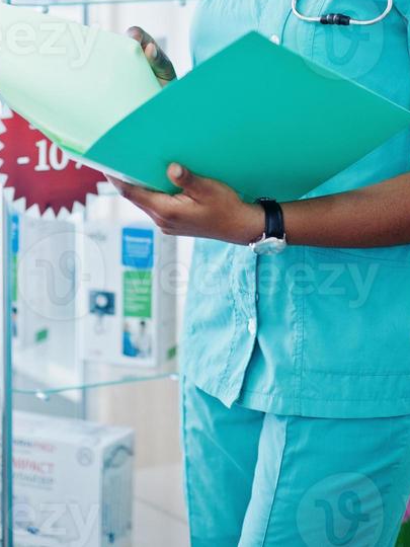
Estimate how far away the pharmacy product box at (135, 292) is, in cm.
441.5
